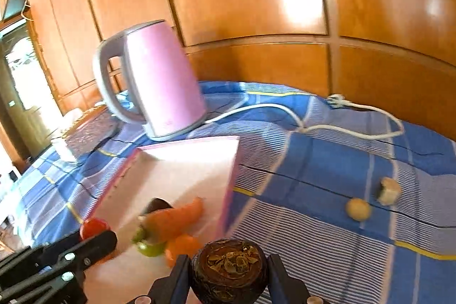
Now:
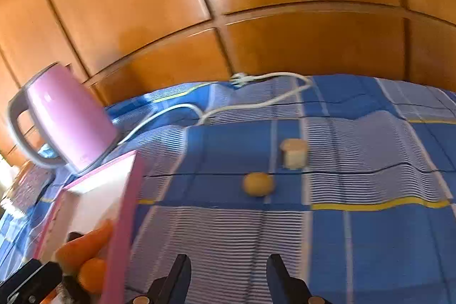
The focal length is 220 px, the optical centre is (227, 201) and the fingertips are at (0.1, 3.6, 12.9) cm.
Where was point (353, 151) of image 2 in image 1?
[428, 203]
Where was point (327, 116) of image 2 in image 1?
[412, 165]
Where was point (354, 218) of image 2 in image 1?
[423, 261]
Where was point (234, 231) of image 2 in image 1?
[332, 245]
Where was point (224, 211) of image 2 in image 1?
[324, 224]
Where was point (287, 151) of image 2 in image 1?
[385, 188]
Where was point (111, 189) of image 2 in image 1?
[200, 166]
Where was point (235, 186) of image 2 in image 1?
[336, 204]
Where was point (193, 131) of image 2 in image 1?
[296, 138]
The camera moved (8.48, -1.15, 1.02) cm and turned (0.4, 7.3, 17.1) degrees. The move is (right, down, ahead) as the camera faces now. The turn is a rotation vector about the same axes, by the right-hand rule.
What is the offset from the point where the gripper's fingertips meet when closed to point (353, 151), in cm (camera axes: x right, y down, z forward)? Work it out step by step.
Same point in image 1: (428, 203)
Lens distortion: too large to triangulate
Depth ≈ 22.6 cm
Right of the camera ≈ 14.9 cm
Down from the camera ≈ -5.9 cm
From the fingertips = (right, down, depth) - fingertips = (14.9, -5.9, 22.6) - (0.1, 3.6, 12.9) = (14.8, -9.5, 9.7) cm
Would closing now pinch that exact spot? no
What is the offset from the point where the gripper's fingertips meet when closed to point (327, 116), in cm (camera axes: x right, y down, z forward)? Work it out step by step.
Same point in image 1: (412, 165)
Lens distortion: too large to triangulate
Depth ≈ 27.5 cm
Right of the camera ≈ 14.2 cm
Down from the camera ≈ -12.0 cm
From the fingertips = (right, down, depth) - fingertips = (14.2, -12.0, 27.5) - (0.1, 3.6, 12.9) = (14.1, -15.6, 14.6) cm
Would closing now pinch that exact spot? no
